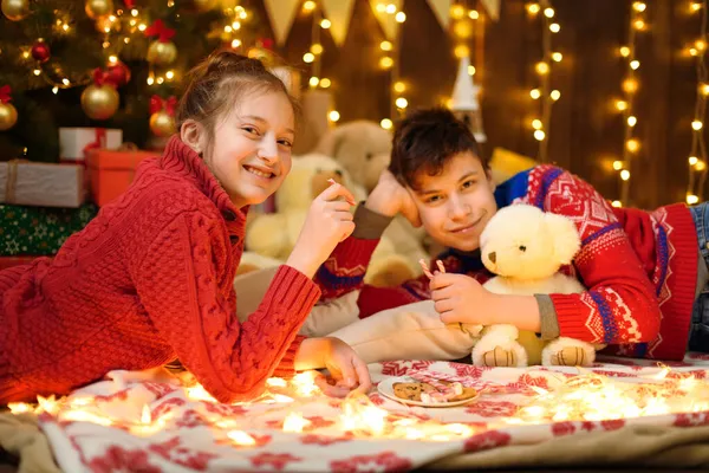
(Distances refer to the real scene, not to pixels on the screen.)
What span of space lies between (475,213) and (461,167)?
108mm

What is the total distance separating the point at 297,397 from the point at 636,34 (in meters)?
2.30

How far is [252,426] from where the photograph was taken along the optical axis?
1.15m

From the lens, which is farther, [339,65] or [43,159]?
[339,65]

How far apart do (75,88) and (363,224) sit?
1.12 meters

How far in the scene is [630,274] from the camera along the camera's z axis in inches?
62.7

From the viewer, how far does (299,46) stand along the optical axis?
3078mm

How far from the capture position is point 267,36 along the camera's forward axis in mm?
3035

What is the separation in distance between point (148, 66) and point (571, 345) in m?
1.66

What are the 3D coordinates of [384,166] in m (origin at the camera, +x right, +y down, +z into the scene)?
(0.10, -0.24, 2.60)

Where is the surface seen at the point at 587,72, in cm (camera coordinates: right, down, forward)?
(92, -65, 307)

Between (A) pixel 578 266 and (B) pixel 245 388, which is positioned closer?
(B) pixel 245 388

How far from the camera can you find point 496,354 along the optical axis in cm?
156

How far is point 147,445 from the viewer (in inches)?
38.8

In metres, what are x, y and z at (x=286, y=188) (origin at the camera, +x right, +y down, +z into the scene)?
(-0.22, -0.15, 2.49)

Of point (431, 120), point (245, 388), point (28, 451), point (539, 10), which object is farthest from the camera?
point (539, 10)

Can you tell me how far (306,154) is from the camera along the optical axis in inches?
109

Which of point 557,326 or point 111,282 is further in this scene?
point 557,326

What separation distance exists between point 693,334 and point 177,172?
1.24 metres

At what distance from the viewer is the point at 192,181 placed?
1.31 meters

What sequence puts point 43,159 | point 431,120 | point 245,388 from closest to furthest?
point 245,388, point 431,120, point 43,159

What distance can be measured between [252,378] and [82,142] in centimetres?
138

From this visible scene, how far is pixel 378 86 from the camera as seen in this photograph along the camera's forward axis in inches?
124
